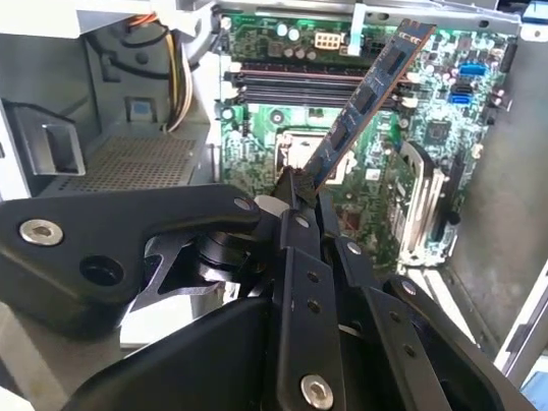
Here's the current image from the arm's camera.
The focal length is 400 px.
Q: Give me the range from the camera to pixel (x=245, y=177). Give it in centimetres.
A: It's about 38.6 cm away.
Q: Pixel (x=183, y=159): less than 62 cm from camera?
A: yes
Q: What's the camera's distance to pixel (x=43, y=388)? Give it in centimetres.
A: Pixel (x=43, y=388) sits about 6.2 cm away.
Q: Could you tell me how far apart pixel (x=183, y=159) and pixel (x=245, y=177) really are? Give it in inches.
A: I'd say 3.7 in.
